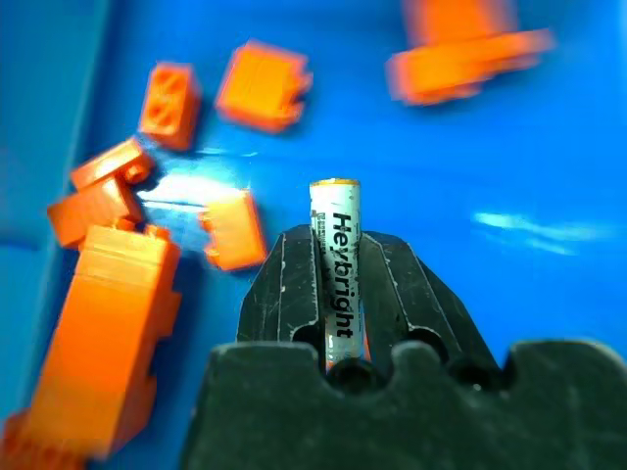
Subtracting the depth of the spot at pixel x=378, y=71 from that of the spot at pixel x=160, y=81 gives -25 mm.
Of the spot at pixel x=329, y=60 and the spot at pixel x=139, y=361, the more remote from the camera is the spot at pixel x=329, y=60.
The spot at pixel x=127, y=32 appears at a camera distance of 184 mm.
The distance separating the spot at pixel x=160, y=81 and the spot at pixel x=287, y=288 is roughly 131 mm.
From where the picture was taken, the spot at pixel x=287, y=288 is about 72 mm away.
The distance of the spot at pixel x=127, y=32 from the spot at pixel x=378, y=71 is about 122 mm.
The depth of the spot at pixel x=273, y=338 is 63 mm.
